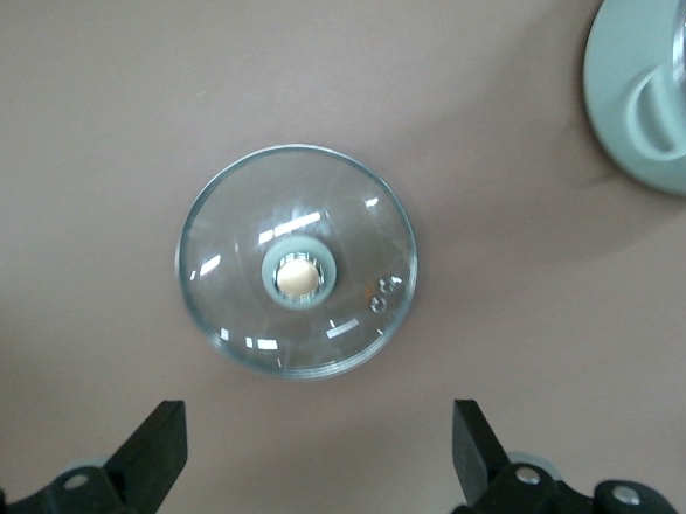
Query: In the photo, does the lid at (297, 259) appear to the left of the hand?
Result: Yes
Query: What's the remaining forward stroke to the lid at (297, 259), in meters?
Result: 0.256 meters
